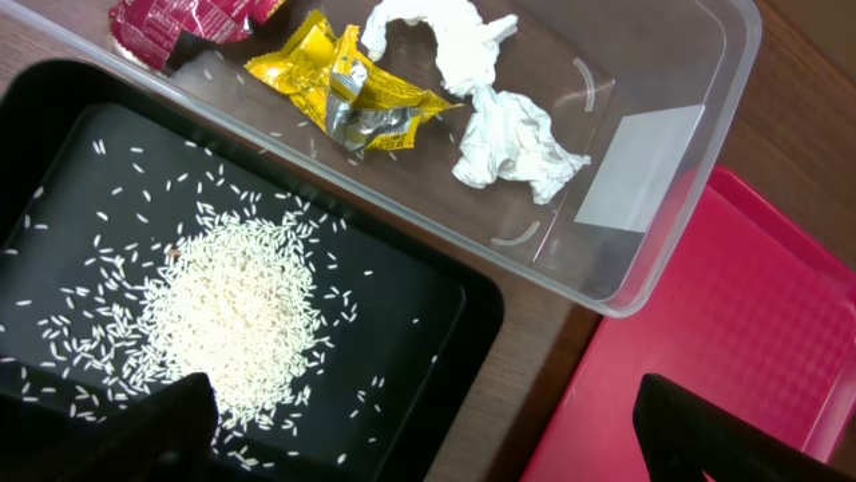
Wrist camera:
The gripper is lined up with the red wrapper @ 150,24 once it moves 13.9 cm to the left and 7.5 cm up.
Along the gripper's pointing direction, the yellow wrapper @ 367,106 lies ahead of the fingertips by 17.9 cm.
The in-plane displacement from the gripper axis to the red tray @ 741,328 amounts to 27.3 cm to the right and 16.1 cm down.
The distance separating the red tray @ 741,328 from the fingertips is 39.4 cm.
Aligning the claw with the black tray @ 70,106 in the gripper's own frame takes 18.3 cm to the left and 3.8 cm up.
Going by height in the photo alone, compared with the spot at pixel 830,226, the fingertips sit lower.
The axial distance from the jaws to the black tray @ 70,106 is 15.7 cm.
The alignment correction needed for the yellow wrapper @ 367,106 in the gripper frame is 3.4 cm to the left and 3.4 cm up.
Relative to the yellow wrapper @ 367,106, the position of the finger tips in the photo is lower.
